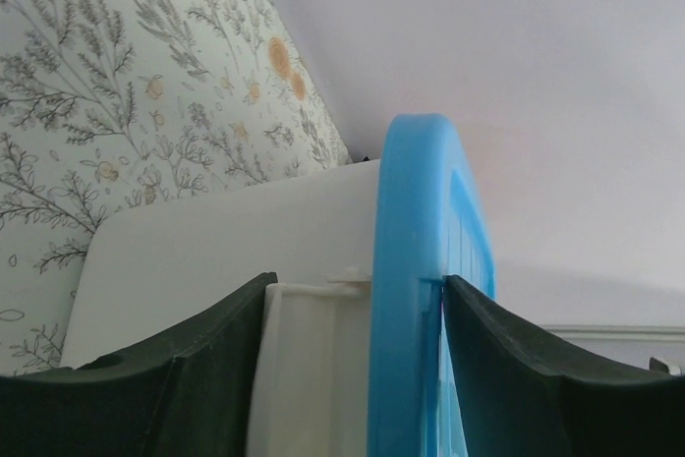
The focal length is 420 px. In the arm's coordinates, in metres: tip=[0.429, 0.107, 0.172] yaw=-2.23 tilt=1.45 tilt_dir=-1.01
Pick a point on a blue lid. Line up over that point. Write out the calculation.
Blue lid: at (432, 240)
Where the gripper would land: (49, 300)
Error right in the image ~ -0.013 m (measured in the arm's xy plane; from this camera angle, the point appears right of the landing spot)
Error up in the image ~ 0.007 m
Image right, in the arm's axes = (cos(yaw), sin(yaw)) = (cos(-2.23), sin(-2.23)) = (-0.612, -0.790)
Image up, in the arm's axes = (-sin(yaw), cos(yaw)) = (0.790, -0.612)
Move = error right * image right + error up * image up = -0.013 * (-0.612, -0.790) + 0.007 * (0.790, -0.612) = (0.013, 0.006) m
New position = tip + move = (0.429, 0.107) + (0.013, 0.006) = (0.442, 0.113) m
Length of the move = sqrt(0.013**2 + 0.006**2) = 0.014 m
Already lined up (within 0.02 m)? 0.014 < 0.02, so yes
